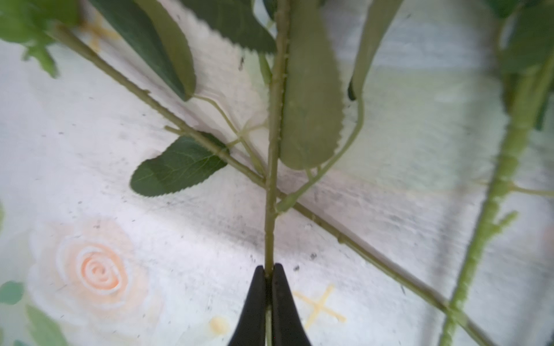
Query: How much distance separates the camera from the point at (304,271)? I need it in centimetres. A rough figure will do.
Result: 11 centimetres
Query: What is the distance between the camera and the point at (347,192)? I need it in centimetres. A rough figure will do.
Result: 10 centimetres
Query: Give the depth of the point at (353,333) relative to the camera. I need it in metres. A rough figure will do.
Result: 0.11 metres
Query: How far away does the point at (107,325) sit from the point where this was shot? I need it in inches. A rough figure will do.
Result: 5 inches
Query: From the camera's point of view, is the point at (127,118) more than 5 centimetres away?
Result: yep
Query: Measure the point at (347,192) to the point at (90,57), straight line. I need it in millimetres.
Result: 150 millimetres
